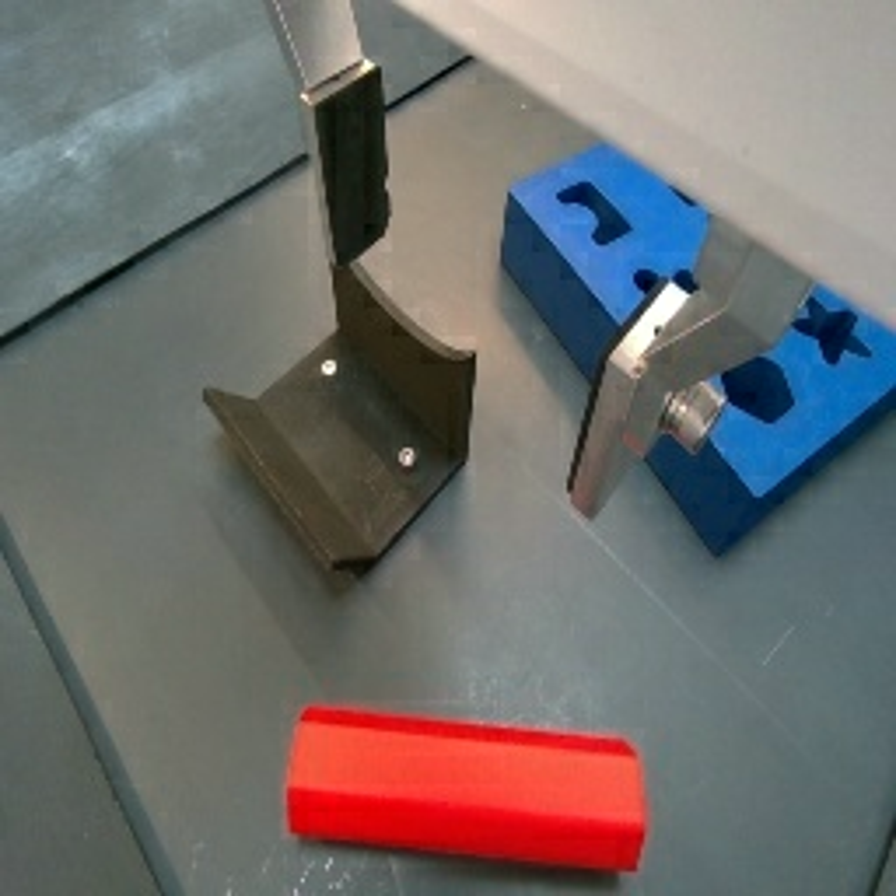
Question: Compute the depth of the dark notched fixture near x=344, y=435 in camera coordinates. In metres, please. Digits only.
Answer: 0.344

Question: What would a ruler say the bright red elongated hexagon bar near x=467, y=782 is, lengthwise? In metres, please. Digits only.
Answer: 0.152

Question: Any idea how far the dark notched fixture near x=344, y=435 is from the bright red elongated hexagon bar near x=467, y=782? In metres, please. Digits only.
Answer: 0.175

